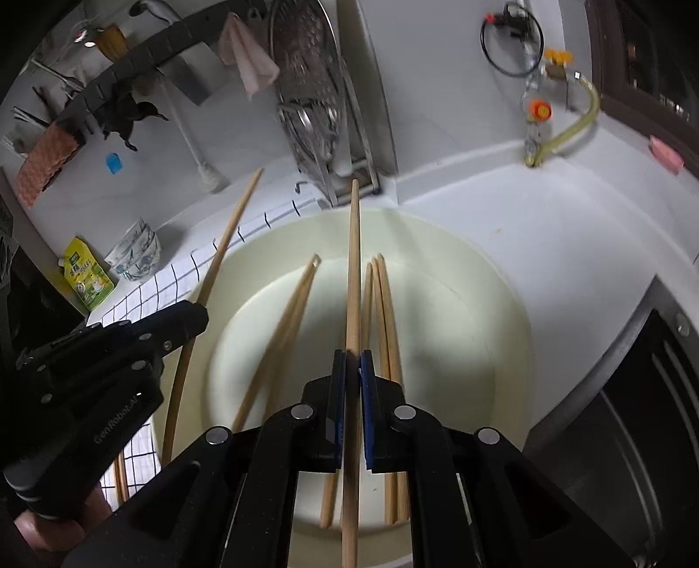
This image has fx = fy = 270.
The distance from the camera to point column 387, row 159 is 0.344 meters.
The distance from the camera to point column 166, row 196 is 0.448 meters.
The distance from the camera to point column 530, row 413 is 0.109 meters.
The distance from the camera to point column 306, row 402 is 0.086 meters.
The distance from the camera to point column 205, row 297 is 0.161 meters.
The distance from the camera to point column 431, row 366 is 0.196 meters.
